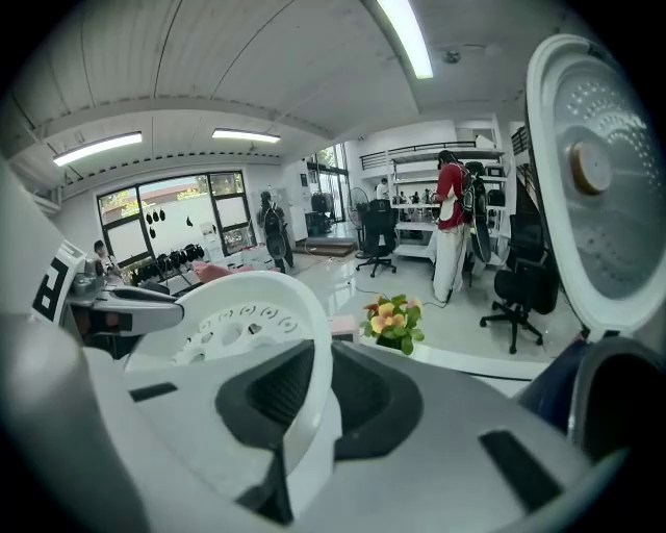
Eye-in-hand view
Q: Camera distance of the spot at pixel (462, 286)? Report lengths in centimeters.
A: Roughly 162.2 cm from the viewpoint.
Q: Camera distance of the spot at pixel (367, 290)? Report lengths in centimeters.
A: Roughly 200.5 cm from the viewpoint.
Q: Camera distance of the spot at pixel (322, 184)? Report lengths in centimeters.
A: Roughly 486.7 cm from the viewpoint.
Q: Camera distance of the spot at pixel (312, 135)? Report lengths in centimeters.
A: Roughly 284.3 cm from the viewpoint.
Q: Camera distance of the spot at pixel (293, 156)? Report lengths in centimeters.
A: Roughly 374.5 cm from the viewpoint.
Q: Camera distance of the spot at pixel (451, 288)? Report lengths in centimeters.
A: Roughly 143.7 cm from the viewpoint.
